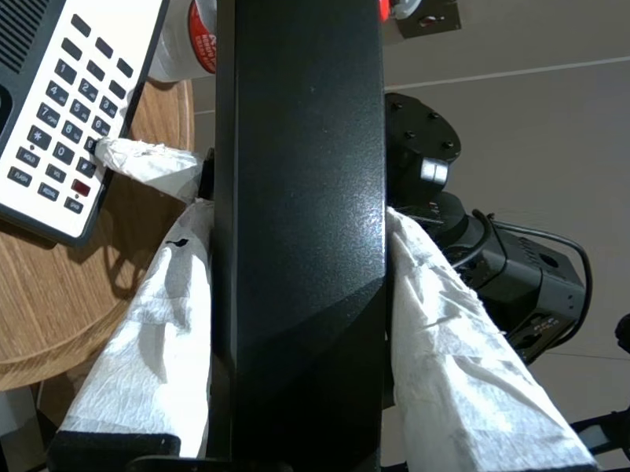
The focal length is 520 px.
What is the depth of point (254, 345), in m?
0.095
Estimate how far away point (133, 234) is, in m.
0.441
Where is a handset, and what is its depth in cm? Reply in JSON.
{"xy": [301, 193], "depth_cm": 9.8}
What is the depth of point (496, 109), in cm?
92.9
